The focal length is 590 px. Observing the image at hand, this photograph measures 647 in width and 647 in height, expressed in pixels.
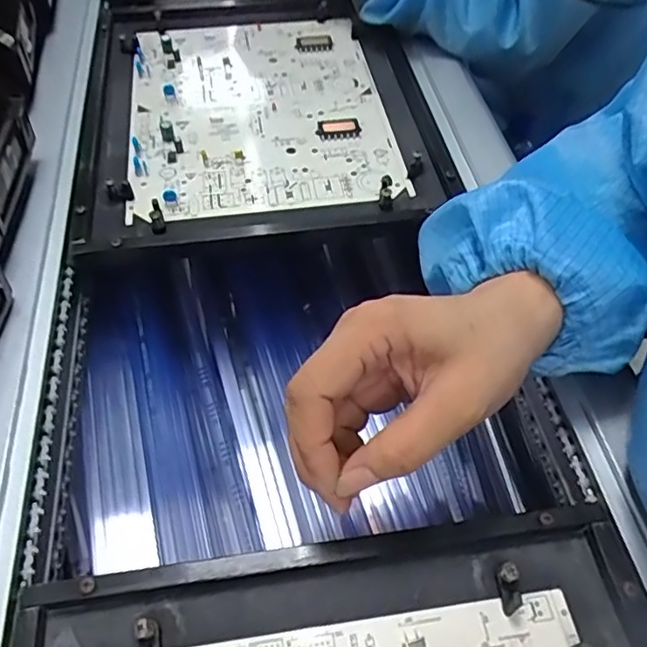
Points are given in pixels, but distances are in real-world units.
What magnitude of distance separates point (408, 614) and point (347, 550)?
0.04 meters

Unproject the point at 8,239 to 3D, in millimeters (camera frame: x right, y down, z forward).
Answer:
(-202, -54, 379)

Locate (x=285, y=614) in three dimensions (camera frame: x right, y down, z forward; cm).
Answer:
(-1.7, 13.0, 26.4)

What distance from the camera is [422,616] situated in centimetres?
26.3

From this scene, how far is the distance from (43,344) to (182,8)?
389mm

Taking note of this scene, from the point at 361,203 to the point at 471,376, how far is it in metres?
0.22

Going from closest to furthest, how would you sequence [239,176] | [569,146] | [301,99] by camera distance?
[569,146] < [239,176] < [301,99]

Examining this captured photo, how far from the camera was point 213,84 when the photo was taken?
50.8 cm

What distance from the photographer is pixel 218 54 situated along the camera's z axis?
0.52 m

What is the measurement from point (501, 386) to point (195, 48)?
43.1cm

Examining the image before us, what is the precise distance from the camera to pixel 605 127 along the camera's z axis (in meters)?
0.38

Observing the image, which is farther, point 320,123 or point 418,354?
point 320,123

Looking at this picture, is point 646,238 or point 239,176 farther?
point 239,176

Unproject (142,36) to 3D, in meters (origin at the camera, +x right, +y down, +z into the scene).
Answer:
(-0.167, -0.265, 0.545)

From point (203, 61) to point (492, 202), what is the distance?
331 mm

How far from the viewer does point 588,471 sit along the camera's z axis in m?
0.31

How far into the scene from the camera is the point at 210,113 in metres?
0.49

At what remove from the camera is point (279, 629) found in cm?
26.0

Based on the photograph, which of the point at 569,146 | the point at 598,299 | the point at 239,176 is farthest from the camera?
the point at 239,176

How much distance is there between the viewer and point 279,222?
408 millimetres

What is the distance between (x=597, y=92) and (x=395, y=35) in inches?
10.88

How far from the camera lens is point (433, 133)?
46.3 cm
